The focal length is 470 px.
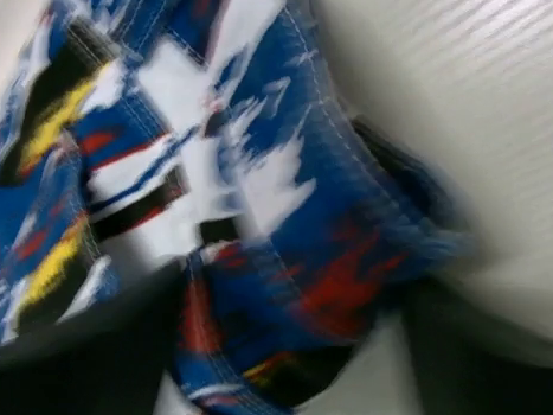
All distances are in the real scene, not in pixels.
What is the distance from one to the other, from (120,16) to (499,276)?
0.146 metres

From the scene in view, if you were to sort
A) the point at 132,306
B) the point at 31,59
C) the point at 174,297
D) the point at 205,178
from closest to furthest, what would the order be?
the point at 132,306 < the point at 174,297 < the point at 205,178 < the point at 31,59

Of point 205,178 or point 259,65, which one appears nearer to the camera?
point 259,65

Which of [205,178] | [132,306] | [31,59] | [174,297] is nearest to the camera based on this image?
[132,306]

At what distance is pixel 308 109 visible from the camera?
11.6 cm

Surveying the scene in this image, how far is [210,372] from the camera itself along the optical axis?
14.3cm

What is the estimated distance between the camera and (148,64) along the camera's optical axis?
0.525ft

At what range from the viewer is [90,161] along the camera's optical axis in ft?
0.625

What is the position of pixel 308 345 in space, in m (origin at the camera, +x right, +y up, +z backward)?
(0.009, -0.038, -0.129)

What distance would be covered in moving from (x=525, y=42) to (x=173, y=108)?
110 mm

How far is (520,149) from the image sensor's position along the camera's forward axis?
12.5cm

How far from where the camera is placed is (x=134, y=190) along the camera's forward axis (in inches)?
7.18

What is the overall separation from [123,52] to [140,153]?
0.120ft

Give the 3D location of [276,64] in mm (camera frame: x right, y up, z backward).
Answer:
(0, 37, -122)

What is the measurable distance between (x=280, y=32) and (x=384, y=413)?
13.4 centimetres

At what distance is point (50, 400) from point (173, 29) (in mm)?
115

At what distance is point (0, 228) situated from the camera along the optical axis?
269mm

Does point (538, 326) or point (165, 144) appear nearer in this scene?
point (538, 326)

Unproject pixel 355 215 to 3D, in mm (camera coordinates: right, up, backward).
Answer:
(19, -2, -111)

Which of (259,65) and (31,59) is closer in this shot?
(259,65)

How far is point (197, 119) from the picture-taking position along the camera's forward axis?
0.153 meters

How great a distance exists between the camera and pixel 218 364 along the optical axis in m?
0.141
